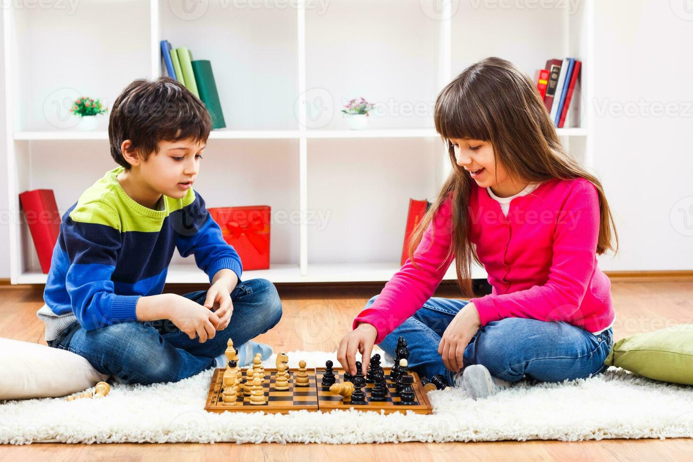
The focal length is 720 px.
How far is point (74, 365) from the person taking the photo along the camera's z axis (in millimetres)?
1446

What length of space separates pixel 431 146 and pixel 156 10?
111cm

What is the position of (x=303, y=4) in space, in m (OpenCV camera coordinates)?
(-0.14, -0.76, 2.42)

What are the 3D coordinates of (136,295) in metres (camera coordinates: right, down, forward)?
(-0.46, 0.14, 1.58)

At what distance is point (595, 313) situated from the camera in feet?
5.00

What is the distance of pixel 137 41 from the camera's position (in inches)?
106

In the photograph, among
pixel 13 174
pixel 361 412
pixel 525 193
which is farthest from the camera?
pixel 13 174

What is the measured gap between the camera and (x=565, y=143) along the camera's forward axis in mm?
2668

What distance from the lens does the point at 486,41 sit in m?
2.77

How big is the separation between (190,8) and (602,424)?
2.08 metres

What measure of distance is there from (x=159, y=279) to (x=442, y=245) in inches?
25.9

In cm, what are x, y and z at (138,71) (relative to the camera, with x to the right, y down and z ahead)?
(-77, -59, 269)

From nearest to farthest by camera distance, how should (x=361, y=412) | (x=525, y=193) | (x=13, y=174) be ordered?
(x=361, y=412), (x=525, y=193), (x=13, y=174)

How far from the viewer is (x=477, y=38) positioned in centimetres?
276

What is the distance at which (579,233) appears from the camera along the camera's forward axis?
1.46 meters

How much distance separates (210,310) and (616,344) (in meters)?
0.87

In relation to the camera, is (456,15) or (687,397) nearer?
(687,397)

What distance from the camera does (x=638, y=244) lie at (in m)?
2.86

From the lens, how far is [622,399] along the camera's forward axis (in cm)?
139

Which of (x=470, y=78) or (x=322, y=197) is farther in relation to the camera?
(x=322, y=197)

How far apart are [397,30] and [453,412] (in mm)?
1801

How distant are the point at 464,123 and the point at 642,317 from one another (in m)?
1.13

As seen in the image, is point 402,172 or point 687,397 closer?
point 687,397
